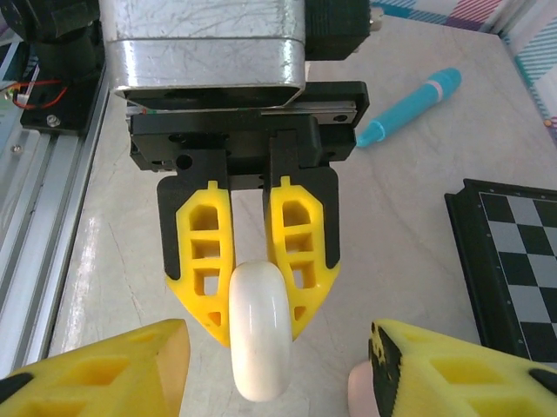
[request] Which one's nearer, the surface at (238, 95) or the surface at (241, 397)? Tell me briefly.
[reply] The surface at (238, 95), by the look of it.
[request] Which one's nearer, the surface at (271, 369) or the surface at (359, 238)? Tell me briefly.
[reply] The surface at (271, 369), by the look of it.
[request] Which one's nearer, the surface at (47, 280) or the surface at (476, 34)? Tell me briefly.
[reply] The surface at (47, 280), by the look of it.
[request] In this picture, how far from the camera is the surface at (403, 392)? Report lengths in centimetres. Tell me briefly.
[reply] Roughly 7.6 cm from the viewpoint.
